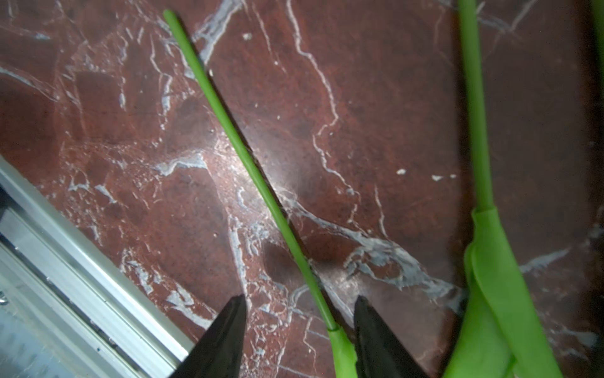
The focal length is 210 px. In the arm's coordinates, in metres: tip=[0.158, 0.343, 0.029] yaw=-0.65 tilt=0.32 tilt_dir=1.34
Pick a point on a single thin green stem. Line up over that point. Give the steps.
Single thin green stem: at (248, 157)
Going straight down, the gripper lands at: (303, 278)
Error right in the image ≈ -0.029 m
Error up in the image ≈ 0.061 m
Image right, in the arm's axes = (cos(yaw), sin(yaw)) = (cos(-0.65), sin(-0.65)) = (0.796, -0.605)
Image up, in the arm's axes = (-sin(yaw), cos(yaw)) = (0.605, 0.796)
Move = error right × image right + error up × image up = -0.029 × (0.796, -0.605) + 0.061 × (0.605, 0.796) = (0.014, 0.066) m
Goal = tip + move = (0.158, 0.343) + (0.014, 0.066) = (0.172, 0.409) m
Length of the move = √(0.014² + 0.066²) = 0.067 m
Lined up already (within 0.02 m)? 0.067 ≥ 0.02, so no
